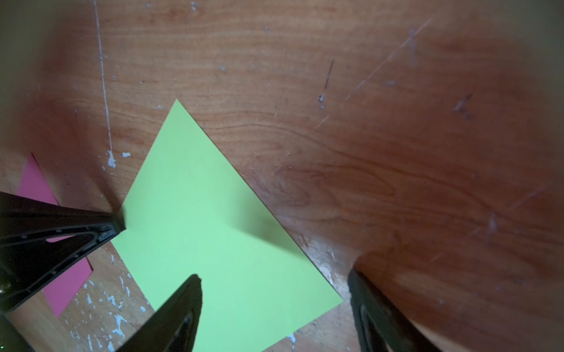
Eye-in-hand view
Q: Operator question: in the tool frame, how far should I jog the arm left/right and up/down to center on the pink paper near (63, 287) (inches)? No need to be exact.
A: 10 inches left, then 5 inches down
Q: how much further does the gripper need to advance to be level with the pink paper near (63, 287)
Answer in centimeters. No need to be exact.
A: ~9 centimeters
